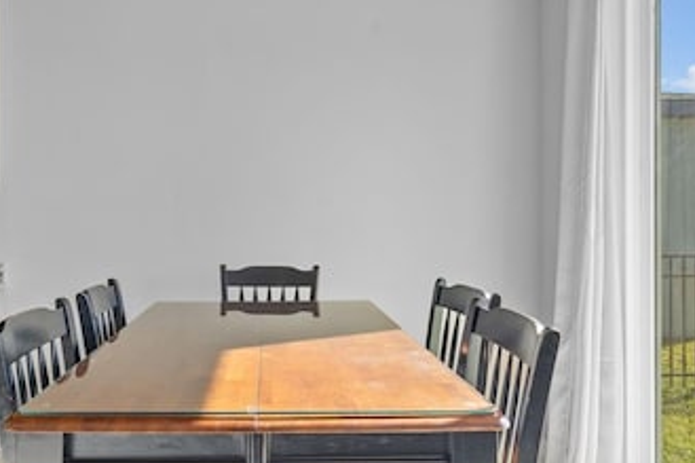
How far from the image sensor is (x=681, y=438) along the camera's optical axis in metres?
3.11

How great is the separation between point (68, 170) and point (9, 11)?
0.85 m

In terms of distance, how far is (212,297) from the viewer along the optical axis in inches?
157

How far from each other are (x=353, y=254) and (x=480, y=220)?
2.15 feet

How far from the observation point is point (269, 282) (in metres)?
3.35

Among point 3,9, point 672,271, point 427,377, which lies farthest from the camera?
point 3,9

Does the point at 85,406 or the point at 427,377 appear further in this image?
the point at 427,377

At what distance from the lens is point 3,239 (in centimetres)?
383

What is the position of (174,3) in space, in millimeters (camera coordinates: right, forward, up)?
(-871, 3903, 1146)

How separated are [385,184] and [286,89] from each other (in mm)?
688

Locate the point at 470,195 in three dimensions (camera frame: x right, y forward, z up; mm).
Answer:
(602, 4068, 182)

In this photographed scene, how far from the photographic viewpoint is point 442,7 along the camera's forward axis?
403 centimetres

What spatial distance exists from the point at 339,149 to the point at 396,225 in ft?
1.56

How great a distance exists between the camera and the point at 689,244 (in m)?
3.04

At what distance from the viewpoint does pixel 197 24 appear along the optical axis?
12.9 ft

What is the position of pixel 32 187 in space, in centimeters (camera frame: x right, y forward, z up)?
(-158, 386, 22)

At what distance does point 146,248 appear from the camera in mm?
3920

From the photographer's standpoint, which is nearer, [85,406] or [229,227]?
[85,406]

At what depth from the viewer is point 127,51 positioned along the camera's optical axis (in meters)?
3.89

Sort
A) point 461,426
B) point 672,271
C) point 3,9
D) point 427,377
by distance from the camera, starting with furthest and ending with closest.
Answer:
1. point 3,9
2. point 672,271
3. point 427,377
4. point 461,426

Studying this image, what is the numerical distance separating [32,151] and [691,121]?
2.93 metres

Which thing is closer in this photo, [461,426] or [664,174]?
[461,426]

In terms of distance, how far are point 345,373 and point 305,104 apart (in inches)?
92.4
